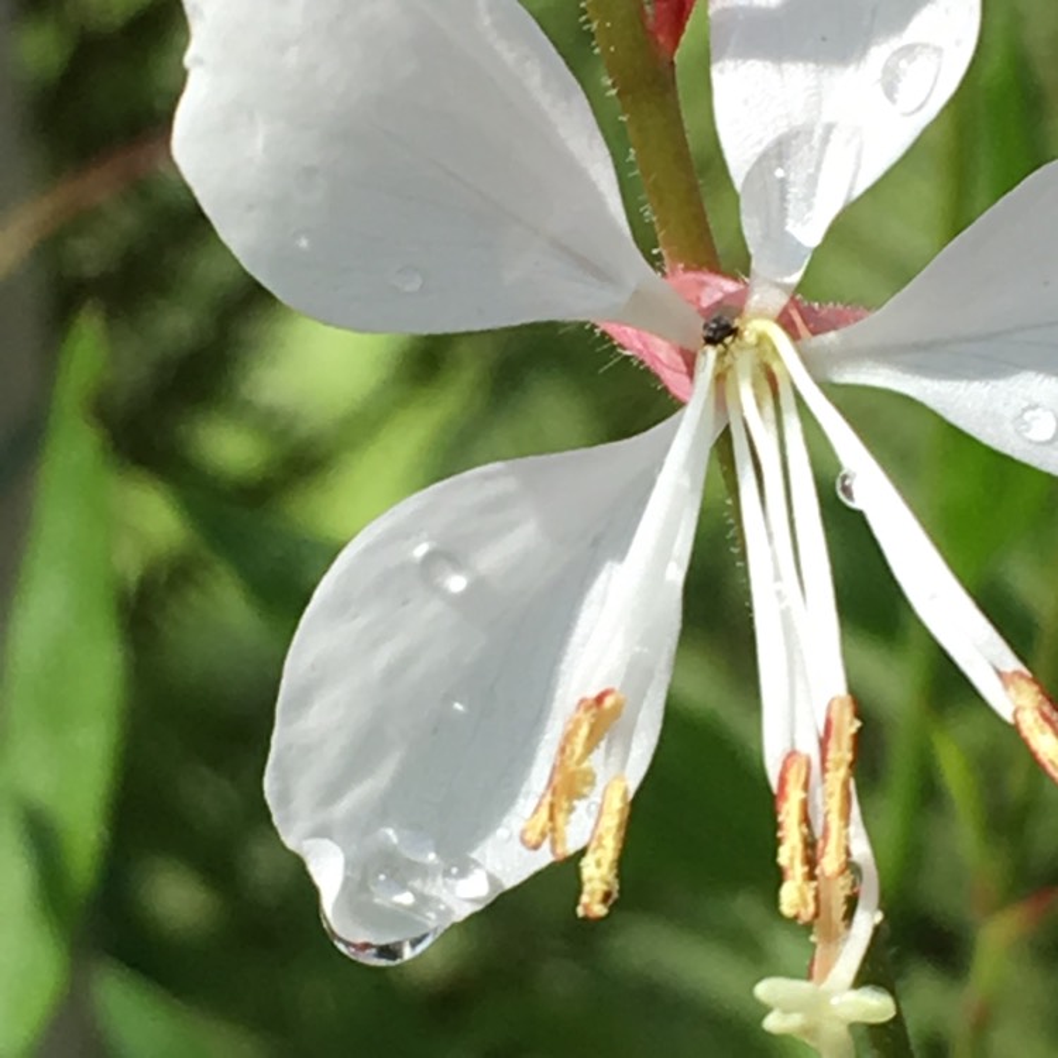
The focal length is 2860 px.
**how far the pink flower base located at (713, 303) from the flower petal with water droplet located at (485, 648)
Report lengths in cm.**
1.0 cm

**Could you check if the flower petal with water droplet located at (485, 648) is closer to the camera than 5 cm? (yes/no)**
no

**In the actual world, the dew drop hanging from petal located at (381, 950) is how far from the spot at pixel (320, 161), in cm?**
2.0 cm

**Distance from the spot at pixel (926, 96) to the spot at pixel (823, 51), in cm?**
0.3 cm

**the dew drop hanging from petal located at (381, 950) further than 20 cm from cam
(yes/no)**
no

